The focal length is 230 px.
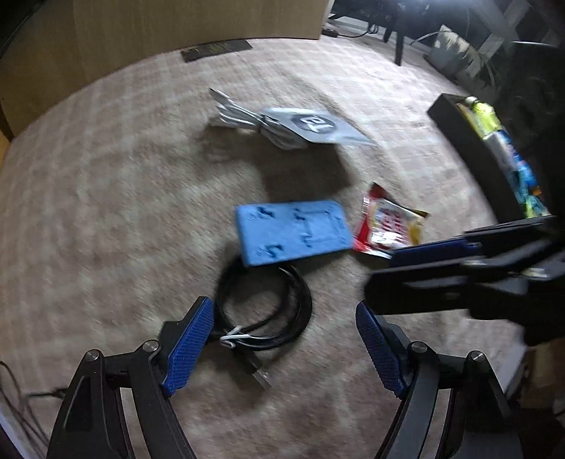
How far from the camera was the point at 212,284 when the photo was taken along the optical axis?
0.134 metres

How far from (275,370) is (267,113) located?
0.630ft

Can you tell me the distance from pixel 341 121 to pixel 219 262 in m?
0.161

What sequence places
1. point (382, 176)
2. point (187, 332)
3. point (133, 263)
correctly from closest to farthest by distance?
point (187, 332) < point (133, 263) < point (382, 176)

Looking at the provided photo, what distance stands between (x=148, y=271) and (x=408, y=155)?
270 mm

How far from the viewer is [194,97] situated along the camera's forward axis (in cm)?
19.2

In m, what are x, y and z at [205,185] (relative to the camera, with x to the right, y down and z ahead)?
(-0.057, -0.033, 0.159)

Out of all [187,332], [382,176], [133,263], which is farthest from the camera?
[382,176]

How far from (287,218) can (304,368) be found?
99mm

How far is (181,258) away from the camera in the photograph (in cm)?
13.6

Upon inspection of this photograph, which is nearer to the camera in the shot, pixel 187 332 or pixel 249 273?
pixel 187 332

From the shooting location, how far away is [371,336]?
8.8 cm

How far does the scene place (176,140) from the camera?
0.555ft

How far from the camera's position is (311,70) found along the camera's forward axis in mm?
244

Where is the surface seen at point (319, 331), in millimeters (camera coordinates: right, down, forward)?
(24, 66, 134)

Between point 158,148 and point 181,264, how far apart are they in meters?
0.105

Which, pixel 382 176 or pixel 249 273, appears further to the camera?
pixel 382 176

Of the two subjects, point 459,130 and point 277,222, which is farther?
point 459,130

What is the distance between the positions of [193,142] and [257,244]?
110 mm

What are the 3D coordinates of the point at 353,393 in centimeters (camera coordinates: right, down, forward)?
(5.0, 11.4, 12.1)

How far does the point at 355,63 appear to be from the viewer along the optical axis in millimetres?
282

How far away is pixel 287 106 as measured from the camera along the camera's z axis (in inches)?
8.12

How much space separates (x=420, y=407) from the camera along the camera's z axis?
0.040m
